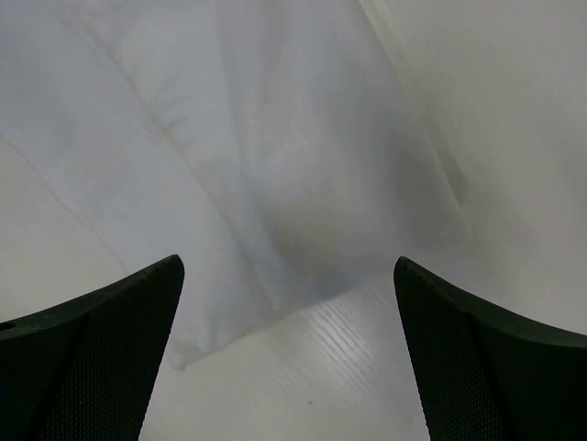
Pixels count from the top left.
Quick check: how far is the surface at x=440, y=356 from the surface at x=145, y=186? My estimate is 178 mm.
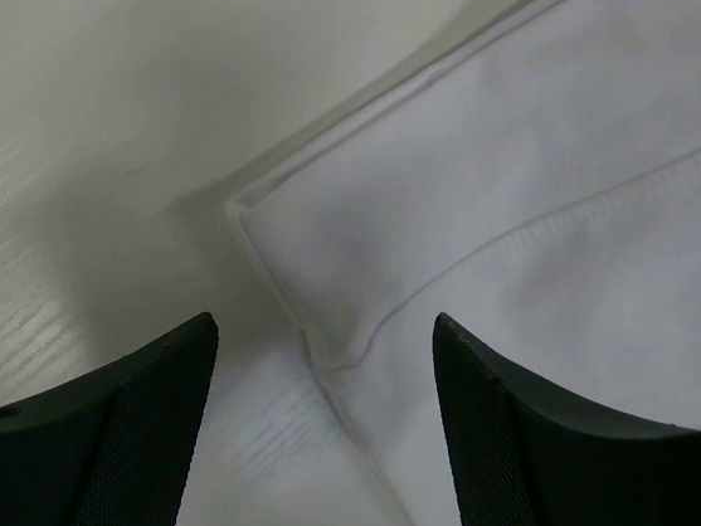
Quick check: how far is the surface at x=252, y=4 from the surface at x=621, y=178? My estimate is 173 mm.
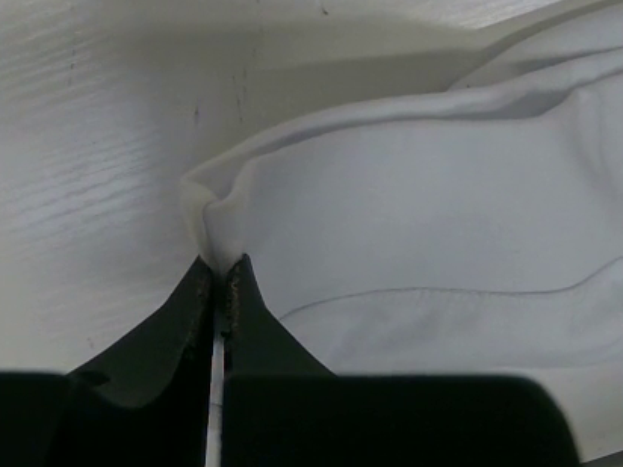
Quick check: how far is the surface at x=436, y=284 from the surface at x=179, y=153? My estimate is 116 mm.
